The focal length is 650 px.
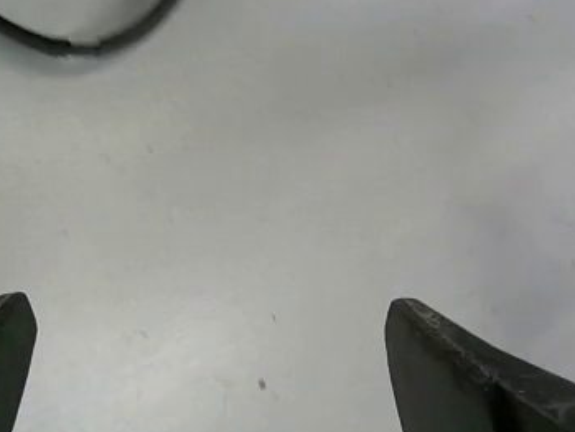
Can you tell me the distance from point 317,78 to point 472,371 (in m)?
0.332

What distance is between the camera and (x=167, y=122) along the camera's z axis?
35.4 cm

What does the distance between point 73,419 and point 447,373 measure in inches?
9.93

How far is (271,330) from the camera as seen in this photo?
0.377 m

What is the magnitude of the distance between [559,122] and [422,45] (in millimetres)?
150

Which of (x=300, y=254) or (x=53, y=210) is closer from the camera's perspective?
(x=53, y=210)

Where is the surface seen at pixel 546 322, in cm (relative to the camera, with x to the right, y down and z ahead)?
(19.6, 8.1, 50.7)

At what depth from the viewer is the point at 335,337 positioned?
1.314 feet

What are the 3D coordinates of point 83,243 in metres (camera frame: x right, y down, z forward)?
(-0.104, 0.014, 0.322)

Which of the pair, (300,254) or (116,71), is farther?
(300,254)

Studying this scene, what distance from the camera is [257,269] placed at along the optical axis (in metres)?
0.376

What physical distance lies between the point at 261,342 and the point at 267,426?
0.048m

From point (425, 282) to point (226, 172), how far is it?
163 millimetres

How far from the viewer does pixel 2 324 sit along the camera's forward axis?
128 mm

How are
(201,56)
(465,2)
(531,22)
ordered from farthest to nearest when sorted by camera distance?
(531,22)
(465,2)
(201,56)

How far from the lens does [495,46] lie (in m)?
0.508

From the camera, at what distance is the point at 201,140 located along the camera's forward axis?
0.365m

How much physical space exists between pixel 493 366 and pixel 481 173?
1.320ft

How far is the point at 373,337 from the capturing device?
0.416 m

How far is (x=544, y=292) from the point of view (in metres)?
0.509

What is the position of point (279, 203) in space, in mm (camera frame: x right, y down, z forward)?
(-6, -7, 389)

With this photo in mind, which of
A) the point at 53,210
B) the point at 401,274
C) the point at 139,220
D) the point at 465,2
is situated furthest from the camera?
the point at 465,2

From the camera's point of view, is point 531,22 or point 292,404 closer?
point 292,404
